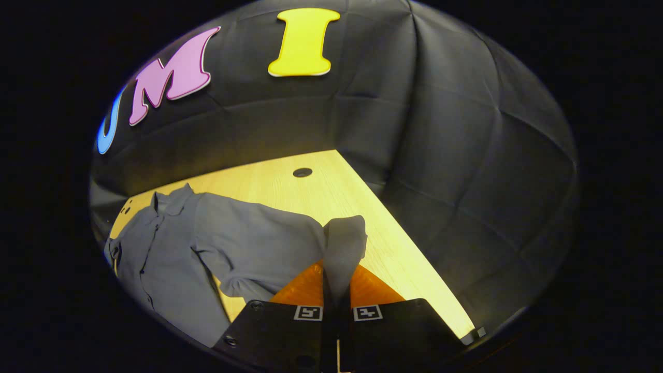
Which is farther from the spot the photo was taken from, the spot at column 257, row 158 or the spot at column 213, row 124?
spot at column 257, row 158
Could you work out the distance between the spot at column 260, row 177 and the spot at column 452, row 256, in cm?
65.3
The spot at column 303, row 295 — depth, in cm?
8.2
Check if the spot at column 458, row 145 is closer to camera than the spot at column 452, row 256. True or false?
true
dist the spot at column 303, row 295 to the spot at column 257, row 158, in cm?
52.0
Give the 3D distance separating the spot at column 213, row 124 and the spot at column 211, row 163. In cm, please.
16.7
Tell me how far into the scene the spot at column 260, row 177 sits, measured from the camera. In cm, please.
43.5
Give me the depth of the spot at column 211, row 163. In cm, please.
45.1
